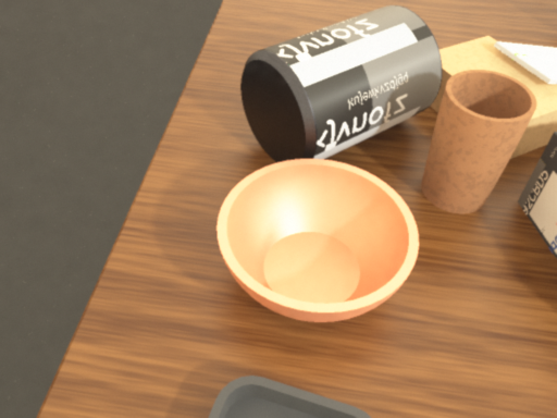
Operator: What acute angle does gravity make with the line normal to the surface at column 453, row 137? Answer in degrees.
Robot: Approximately 88°.
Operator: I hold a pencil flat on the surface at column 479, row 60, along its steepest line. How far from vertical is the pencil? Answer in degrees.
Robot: Approximately 90°.
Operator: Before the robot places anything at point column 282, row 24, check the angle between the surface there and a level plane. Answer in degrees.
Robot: Approximately 0°.
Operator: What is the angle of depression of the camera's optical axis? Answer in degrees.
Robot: Approximately 47°.
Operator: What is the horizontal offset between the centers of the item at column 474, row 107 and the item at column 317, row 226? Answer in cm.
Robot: Approximately 11 centimetres.
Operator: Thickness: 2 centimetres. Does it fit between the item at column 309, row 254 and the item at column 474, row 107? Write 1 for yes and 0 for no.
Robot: 1
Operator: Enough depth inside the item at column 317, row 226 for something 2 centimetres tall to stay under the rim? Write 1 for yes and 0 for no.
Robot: 1
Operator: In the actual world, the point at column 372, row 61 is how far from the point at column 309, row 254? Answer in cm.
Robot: Approximately 12 centimetres.
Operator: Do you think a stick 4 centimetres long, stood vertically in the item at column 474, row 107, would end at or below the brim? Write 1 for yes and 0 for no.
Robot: 1
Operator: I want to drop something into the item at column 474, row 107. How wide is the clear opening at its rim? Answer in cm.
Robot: Approximately 4 centimetres.
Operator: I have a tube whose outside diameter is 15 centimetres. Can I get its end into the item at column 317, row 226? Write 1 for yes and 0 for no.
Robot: 0
